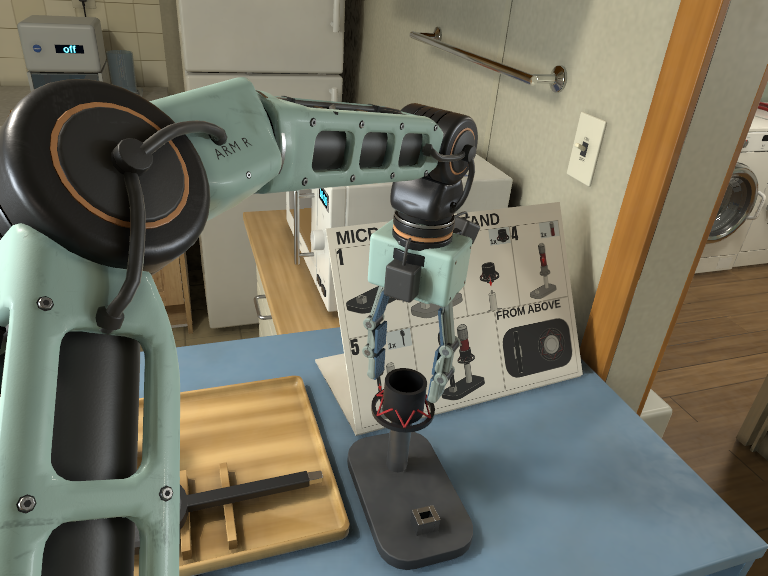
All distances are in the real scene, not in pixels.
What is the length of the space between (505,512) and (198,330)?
6.657 feet

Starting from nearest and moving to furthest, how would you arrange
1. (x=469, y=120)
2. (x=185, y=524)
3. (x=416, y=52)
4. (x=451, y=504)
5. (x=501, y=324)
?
(x=469, y=120) → (x=185, y=524) → (x=451, y=504) → (x=501, y=324) → (x=416, y=52)

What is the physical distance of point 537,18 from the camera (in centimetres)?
111.2

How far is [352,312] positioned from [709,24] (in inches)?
23.73

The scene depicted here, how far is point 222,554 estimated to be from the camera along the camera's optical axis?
658 mm

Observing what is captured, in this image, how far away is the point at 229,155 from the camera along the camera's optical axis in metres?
0.320

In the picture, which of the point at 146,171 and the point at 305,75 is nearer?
the point at 146,171

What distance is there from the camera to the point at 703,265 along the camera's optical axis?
10.865 feet

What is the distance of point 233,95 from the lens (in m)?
0.338

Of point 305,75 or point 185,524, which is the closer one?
point 185,524

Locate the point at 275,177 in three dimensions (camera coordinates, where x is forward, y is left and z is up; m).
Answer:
(0.368, 0.069, 0.070)

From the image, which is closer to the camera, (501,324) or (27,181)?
(27,181)

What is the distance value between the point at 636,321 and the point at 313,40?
1.553 m

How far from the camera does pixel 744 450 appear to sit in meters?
2.110

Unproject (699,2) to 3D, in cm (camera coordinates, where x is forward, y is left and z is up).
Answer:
(75.4, -41.1, 37.2)

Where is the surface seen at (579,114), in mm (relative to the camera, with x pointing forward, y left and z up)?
(1023, -345, 306)

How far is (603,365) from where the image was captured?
3.306 ft

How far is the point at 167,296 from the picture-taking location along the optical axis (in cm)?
238.1

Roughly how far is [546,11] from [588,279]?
0.507 m

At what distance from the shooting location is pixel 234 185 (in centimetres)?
31.9

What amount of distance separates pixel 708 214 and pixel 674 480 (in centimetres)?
40.6

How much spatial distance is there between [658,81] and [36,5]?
93.47 inches

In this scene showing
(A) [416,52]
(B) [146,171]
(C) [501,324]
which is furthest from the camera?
(A) [416,52]
